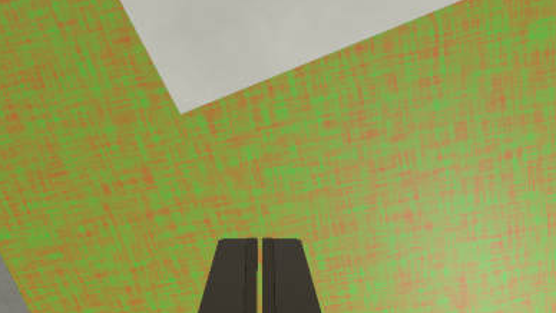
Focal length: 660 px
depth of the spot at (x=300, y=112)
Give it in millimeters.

About 489 millimeters

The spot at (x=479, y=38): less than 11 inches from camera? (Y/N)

N

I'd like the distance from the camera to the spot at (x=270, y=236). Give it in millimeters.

About 540 millimeters

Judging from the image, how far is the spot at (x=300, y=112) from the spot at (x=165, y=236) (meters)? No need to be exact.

About 0.15 meters

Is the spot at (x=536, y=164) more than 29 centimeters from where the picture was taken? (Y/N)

Y

